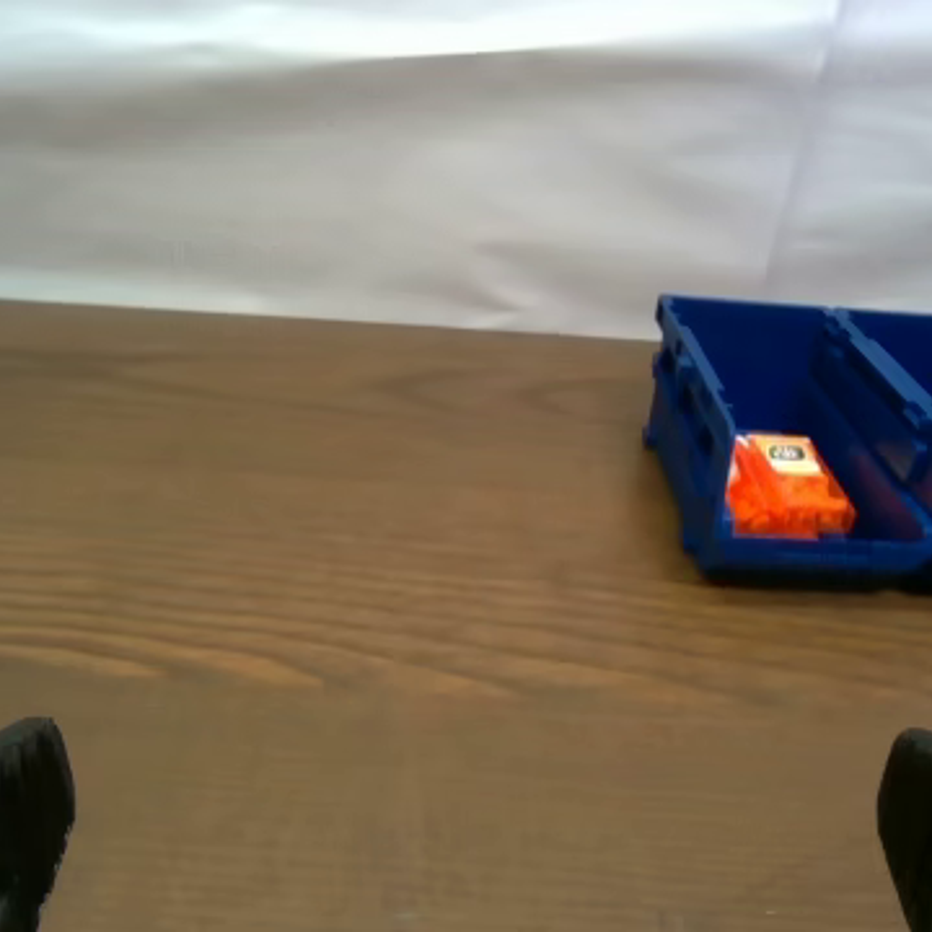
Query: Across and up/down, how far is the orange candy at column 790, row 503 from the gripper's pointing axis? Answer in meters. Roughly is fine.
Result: right: 0.13 m, down: 0.11 m
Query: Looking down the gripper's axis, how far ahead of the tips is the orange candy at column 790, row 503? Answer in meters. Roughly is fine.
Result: approx. 0.27 m
